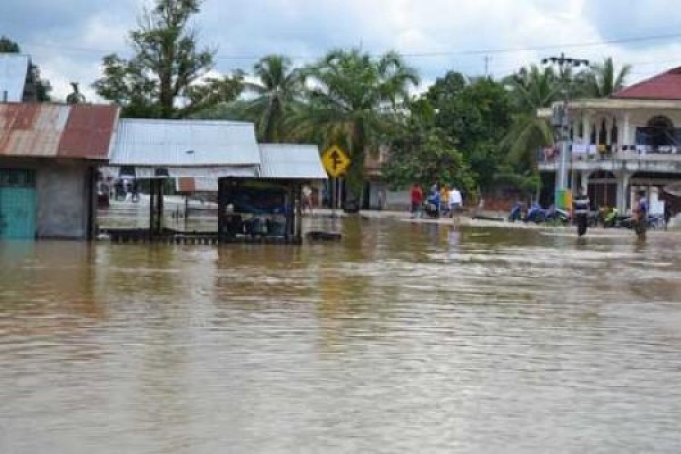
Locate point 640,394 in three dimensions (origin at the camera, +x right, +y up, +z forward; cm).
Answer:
(235, -130, 905)

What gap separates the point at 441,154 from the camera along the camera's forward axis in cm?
5959

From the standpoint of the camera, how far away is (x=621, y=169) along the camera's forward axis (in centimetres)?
5681

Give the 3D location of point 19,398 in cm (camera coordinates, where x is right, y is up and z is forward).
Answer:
(-230, -123, 829)

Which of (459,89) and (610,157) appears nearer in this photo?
(610,157)

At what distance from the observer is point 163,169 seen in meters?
27.6

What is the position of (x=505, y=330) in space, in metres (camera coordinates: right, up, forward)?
(1.83, -1.14, 12.83)

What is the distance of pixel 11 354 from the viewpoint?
34.0 feet

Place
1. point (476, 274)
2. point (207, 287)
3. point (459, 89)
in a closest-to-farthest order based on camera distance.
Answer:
point (207, 287)
point (476, 274)
point (459, 89)

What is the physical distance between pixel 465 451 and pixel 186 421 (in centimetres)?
188

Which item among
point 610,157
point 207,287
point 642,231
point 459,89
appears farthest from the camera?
point 459,89

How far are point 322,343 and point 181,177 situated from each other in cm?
1761

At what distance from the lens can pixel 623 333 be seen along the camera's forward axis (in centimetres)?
1278

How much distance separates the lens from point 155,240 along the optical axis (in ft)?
93.2

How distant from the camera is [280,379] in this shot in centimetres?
929

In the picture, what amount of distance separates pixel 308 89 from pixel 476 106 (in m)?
11.4

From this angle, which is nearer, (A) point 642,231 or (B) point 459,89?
(A) point 642,231

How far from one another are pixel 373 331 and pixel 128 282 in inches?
246

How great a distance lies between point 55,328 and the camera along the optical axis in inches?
477

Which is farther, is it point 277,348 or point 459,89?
point 459,89

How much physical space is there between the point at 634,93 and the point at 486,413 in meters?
53.7

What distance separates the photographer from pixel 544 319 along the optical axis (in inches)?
553

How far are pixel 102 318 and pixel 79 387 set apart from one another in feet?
14.6
